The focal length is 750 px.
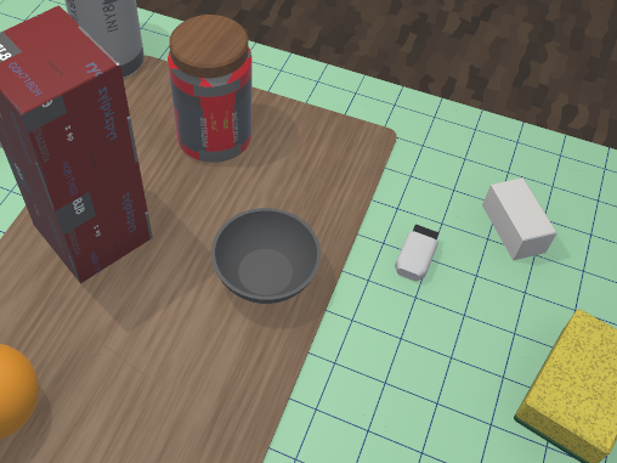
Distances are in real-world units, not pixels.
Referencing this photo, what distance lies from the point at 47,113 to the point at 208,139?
0.697ft

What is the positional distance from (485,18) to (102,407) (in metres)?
1.695

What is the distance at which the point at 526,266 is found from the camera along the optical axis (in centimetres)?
65.4

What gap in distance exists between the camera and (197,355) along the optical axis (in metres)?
0.583

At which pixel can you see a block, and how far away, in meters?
(519,219), 0.642 meters

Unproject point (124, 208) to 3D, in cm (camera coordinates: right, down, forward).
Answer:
(-14.5, -1.8, 58.5)

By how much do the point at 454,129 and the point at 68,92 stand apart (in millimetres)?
403

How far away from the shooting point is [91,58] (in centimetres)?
48.0

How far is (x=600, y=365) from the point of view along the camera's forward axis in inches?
22.30

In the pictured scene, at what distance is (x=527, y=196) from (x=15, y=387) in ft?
1.436

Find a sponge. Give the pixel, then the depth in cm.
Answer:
(586, 388), 55.5 cm

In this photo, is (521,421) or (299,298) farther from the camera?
(299,298)

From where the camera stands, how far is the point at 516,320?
62.3cm

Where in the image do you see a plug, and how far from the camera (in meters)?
(417, 253), 0.636 meters

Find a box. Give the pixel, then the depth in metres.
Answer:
(66,137), 0.489 metres

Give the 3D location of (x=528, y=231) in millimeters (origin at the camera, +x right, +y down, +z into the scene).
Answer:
(181, 0, 635)

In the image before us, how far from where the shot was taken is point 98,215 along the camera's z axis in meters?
0.569

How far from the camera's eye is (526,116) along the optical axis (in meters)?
1.784

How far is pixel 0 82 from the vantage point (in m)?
0.463
